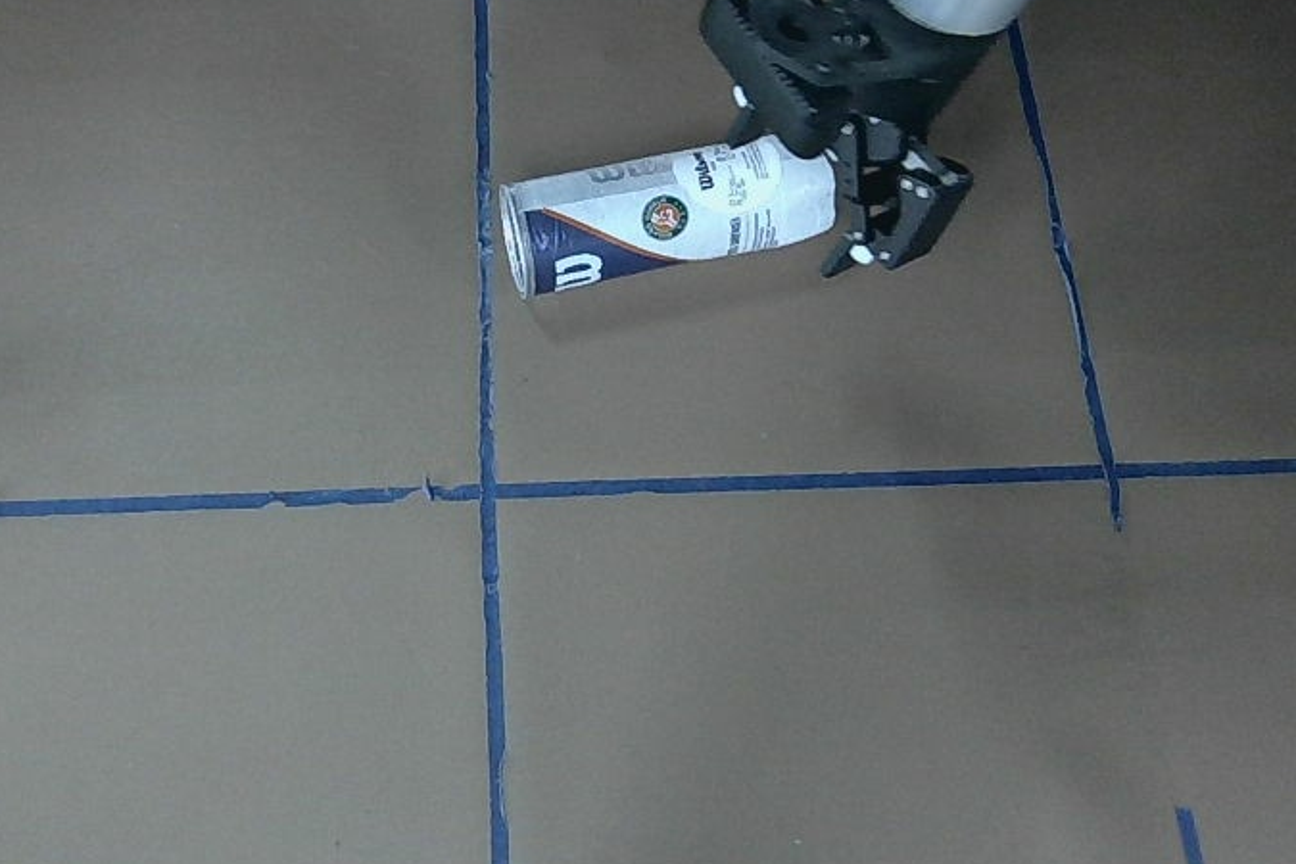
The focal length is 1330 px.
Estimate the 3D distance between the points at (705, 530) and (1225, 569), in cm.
33.0
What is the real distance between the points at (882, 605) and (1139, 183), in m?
0.377
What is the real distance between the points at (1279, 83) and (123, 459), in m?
0.866
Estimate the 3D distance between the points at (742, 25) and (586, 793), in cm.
45.0
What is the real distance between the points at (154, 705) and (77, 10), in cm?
50.7
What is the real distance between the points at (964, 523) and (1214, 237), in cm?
28.9
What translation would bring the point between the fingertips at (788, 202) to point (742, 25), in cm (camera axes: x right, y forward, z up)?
-4.6, -17.2, 5.7
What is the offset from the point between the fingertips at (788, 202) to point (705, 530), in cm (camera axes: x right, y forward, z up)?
-3.6, 10.0, -19.5
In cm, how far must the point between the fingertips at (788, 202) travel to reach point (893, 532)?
24.3
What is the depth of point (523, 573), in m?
0.812
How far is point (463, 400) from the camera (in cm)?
85.7
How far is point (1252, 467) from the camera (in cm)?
86.1
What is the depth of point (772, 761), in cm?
77.6
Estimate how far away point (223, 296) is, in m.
0.883
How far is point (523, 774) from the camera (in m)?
0.765
